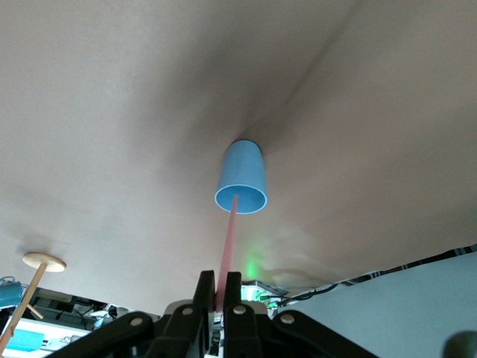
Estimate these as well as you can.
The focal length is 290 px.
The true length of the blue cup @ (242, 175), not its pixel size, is 119 millimetres.
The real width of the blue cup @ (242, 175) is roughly 66 millimetres.
